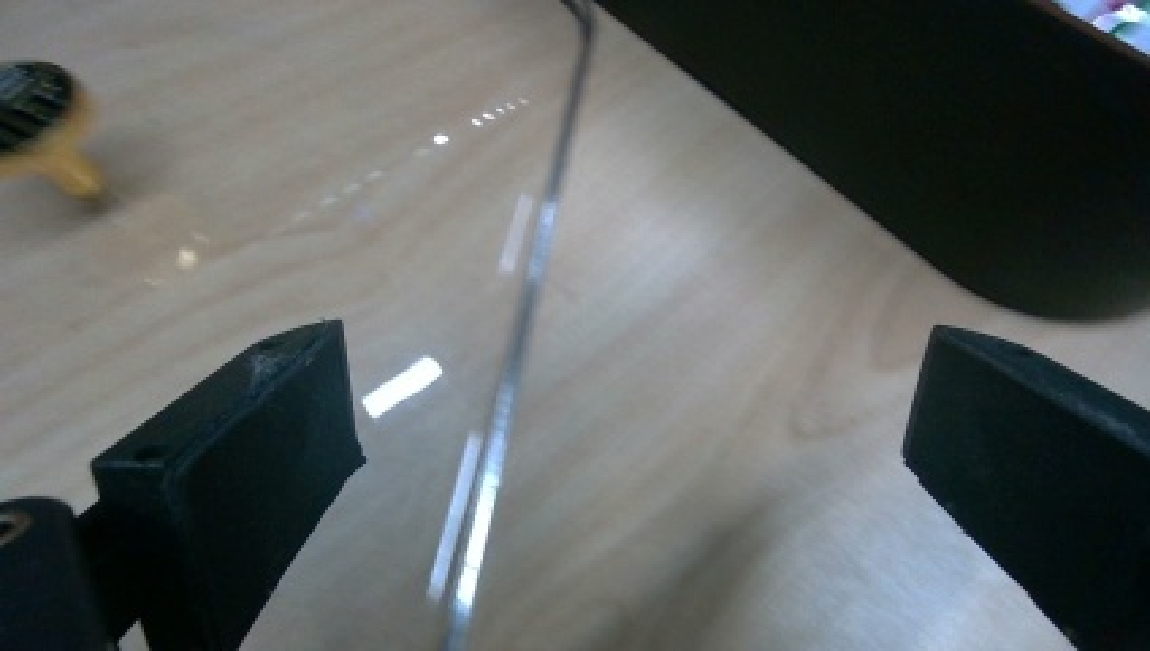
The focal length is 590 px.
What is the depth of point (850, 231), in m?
0.16
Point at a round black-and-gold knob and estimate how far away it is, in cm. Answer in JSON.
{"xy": [44, 104], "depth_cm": 13.5}
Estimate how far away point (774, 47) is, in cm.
15.5
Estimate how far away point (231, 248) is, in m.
0.16
